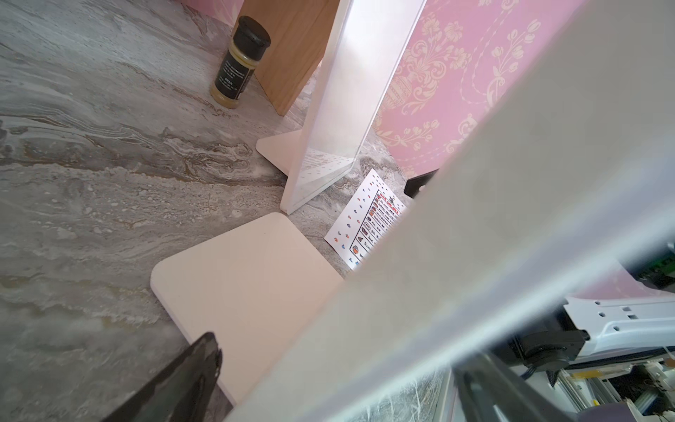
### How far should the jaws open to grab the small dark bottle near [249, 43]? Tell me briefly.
In reality, the small dark bottle near [249, 43] is 3.8cm wide.

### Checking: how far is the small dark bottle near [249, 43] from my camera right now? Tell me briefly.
The camera sees the small dark bottle near [249, 43] at a depth of 28.8cm.

